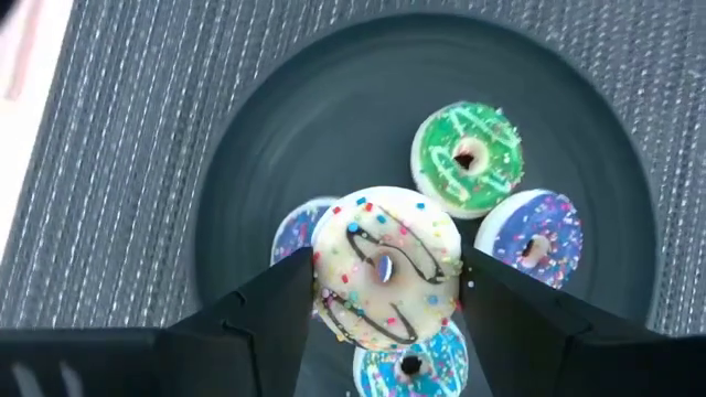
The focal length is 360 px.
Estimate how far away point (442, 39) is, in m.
0.15
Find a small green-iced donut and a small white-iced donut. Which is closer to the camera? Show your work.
Small green-iced donut: pixel (467, 152), depth ≈ 15.0 cm
Small white-iced donut: pixel (386, 238), depth ≈ 9.7 cm
Comparison: 9.7 < 15.0
Answer: small white-iced donut
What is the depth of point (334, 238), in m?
0.10
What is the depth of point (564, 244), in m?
0.15
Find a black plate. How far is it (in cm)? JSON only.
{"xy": [320, 131], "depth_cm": 15.2}
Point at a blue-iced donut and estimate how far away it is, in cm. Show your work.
Pixel: (531, 235)
Edge pixels: (494, 208), (580, 253)
Apparent span = √((580 - 494)² + (253 - 208)²) = 97 px
Actual span ≈ 4.1 cm
Depth = focal length × actual span / apparent span = 360 × 4.1 / 97 = 15.2 cm
